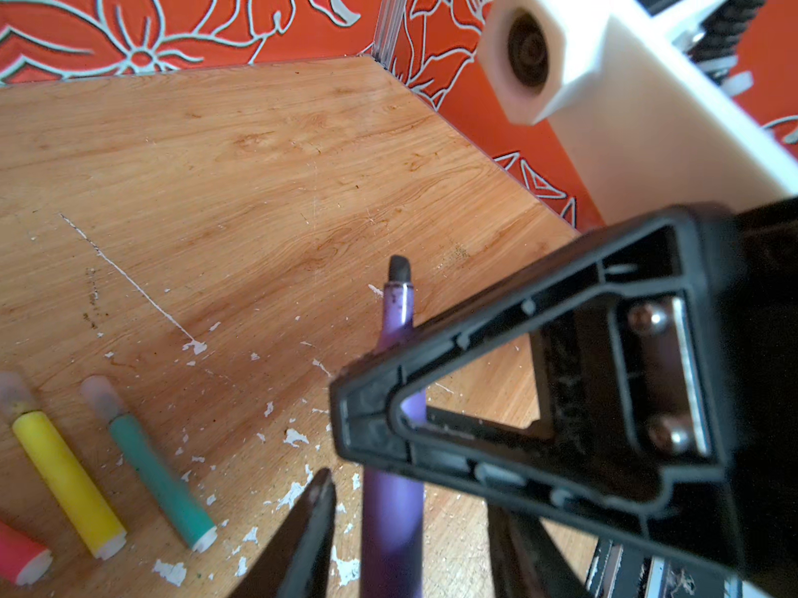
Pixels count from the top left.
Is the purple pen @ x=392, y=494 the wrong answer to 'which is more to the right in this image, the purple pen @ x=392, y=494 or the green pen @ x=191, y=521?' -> no
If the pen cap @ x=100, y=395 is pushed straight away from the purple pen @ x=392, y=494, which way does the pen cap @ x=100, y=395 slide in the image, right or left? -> left
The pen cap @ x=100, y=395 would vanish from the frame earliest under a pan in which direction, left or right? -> right
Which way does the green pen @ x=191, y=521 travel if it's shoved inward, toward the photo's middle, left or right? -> right
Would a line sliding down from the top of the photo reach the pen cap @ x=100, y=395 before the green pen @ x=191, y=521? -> yes
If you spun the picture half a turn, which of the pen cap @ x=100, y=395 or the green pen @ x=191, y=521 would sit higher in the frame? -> the green pen
